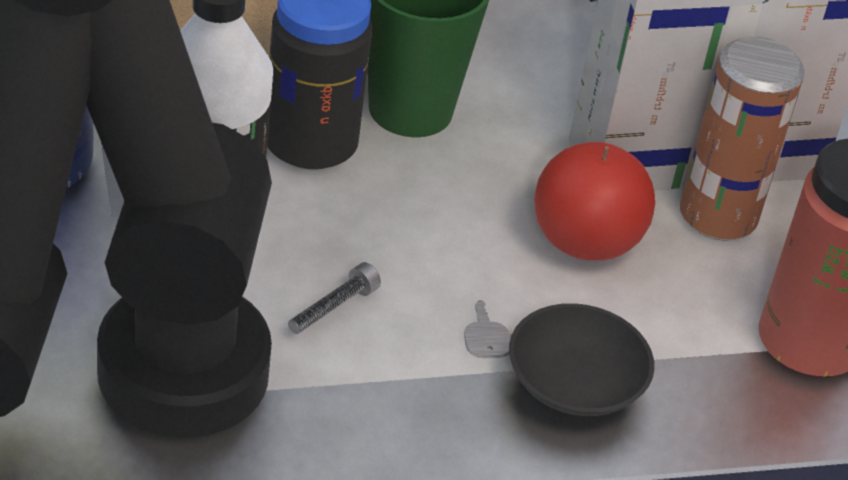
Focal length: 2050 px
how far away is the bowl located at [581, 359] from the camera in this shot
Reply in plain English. Looks like 4.1 feet.
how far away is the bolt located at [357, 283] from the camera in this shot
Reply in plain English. Looks like 4.1 feet.
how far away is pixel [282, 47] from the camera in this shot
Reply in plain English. Looks like 4.2 feet.
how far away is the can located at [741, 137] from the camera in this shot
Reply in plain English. Looks like 4.2 feet.
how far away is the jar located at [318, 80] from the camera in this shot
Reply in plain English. Looks like 4.2 feet.
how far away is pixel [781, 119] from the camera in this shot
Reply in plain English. Looks like 4.2 feet.
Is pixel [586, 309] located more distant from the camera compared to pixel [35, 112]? Yes.
